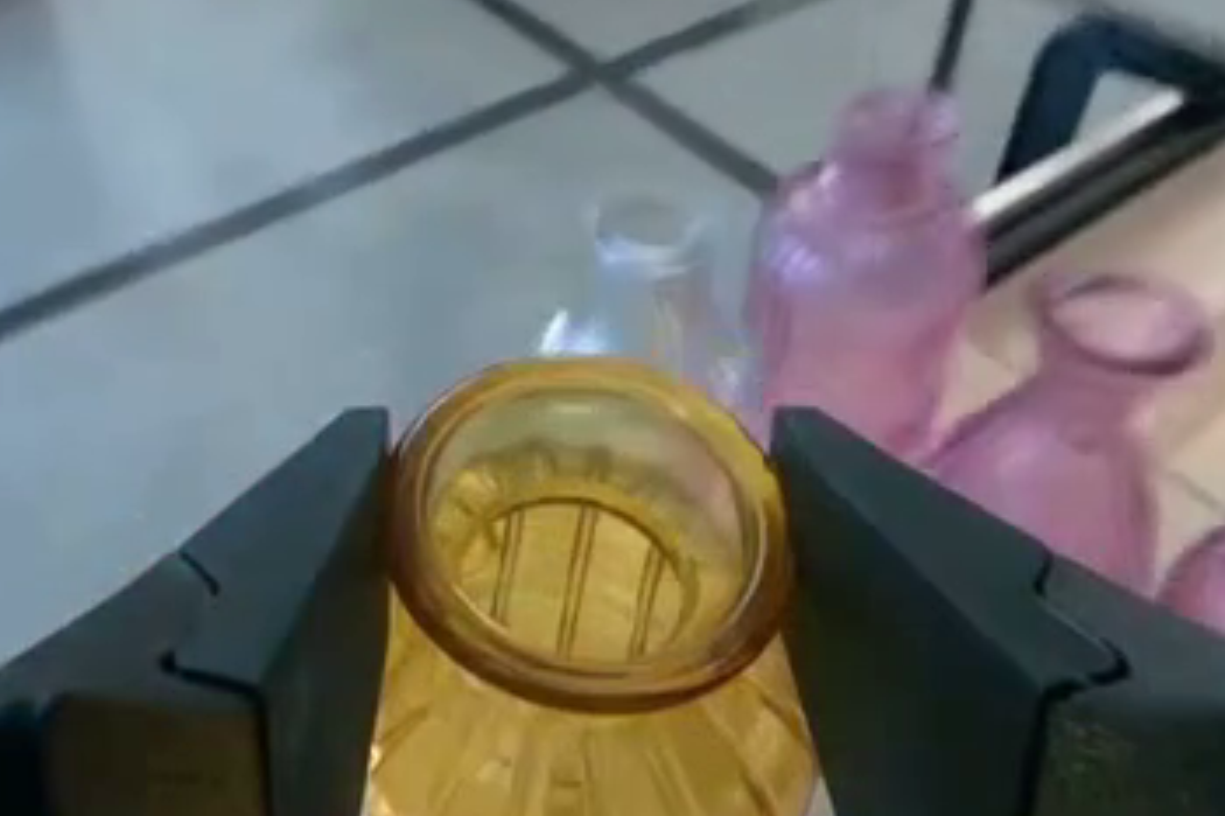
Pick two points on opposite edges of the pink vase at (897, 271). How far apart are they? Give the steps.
Real size ≈ 5.8 cm
Endpoints: (757, 252), (979, 283)
Size in the image = sqrt((979 - 757)^2 + (283 - 252)^2) = 224 px
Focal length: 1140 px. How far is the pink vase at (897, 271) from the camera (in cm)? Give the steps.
Depth = focal length * real size / size in the image = 1140 * 5.8 / 224 = 29.5 cm
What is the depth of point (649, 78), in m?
2.262
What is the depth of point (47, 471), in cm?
156.7
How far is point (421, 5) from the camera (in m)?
2.546
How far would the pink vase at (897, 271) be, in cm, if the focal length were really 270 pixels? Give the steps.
Depth = focal length * real size / size in the image = 270 * 5.8 / 224 = 7.0 cm
